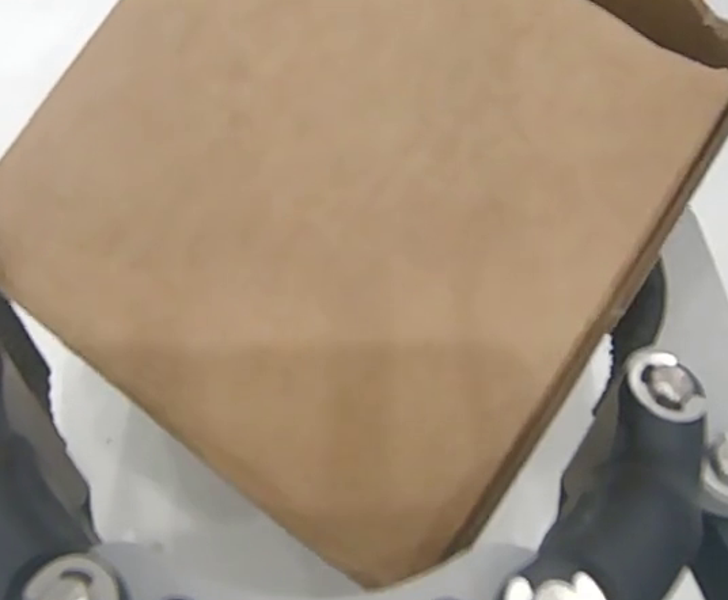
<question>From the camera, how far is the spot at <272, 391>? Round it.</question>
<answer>9 cm</answer>
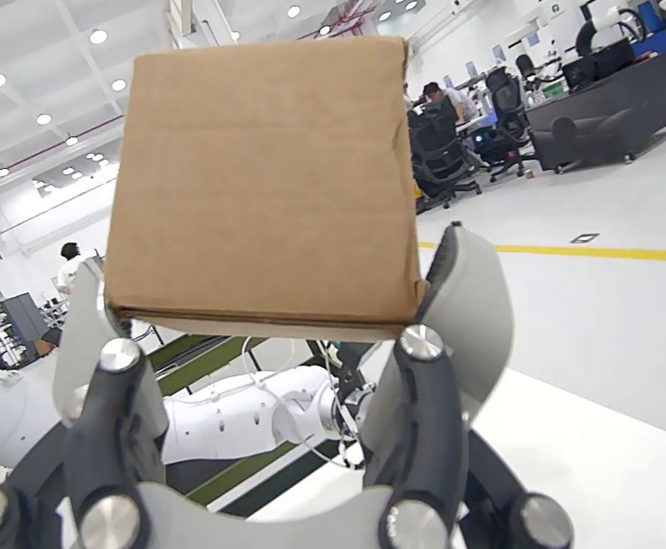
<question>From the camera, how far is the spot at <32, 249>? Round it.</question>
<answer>519 cm</answer>
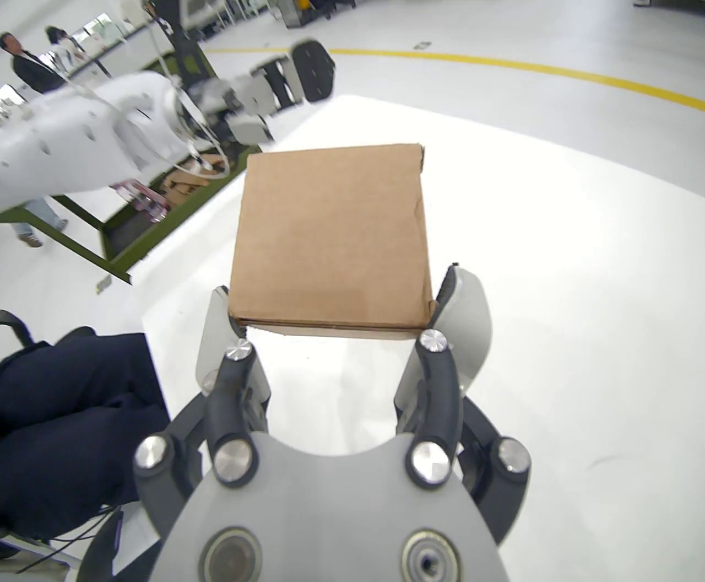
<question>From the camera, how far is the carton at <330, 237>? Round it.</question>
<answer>10 cm</answer>
